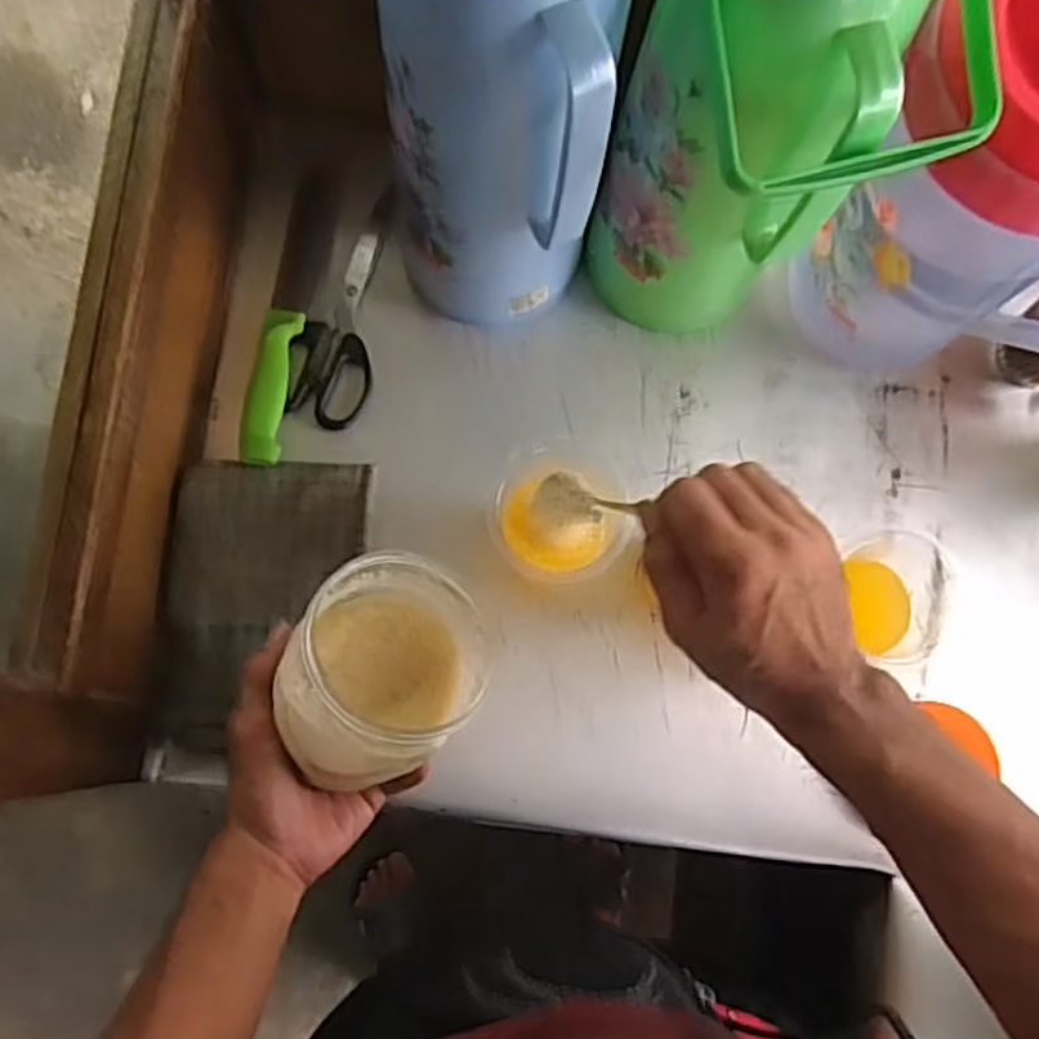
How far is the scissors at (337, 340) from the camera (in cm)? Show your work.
Edges: (382, 194), (353, 425)
Actual size across the line of sight ≈ 17.6 cm
Size in the image = sqrt((382 - 353)^2 + (425 - 194)^2) = 233 px
Focal length ≈ 900 px
Depth = focal length * actual size / size in the image = 900 * 17.6 / 233 = 68.0 cm
